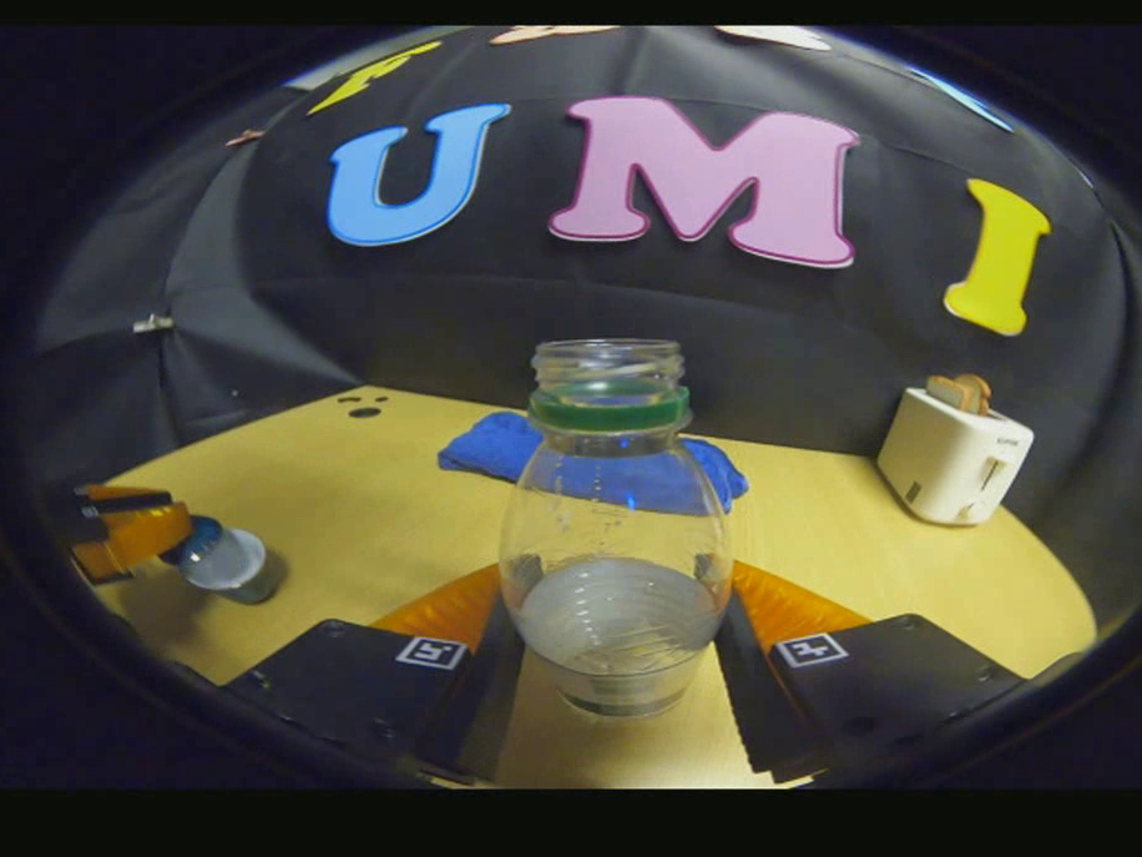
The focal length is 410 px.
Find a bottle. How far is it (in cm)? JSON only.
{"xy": [617, 549], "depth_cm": 9.0}
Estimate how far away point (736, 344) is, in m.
0.53
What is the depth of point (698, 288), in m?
0.51
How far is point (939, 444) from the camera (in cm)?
37.3
